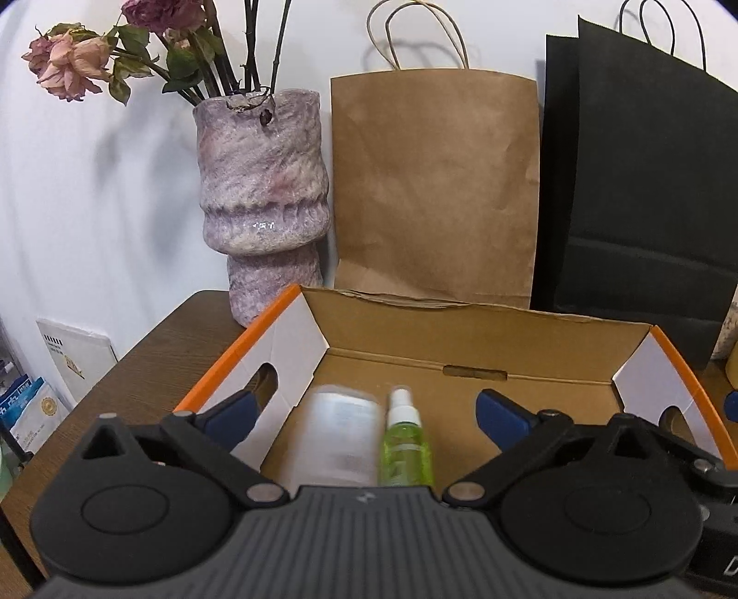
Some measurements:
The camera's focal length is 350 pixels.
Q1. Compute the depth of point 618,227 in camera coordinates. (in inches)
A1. 9.4

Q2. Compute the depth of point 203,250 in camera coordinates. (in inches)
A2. 18.2

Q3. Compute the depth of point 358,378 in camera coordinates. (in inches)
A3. 11.7

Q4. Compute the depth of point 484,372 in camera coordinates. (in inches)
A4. 11.7

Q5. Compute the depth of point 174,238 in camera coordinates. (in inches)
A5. 18.2

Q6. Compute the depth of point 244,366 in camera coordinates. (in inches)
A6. 8.6

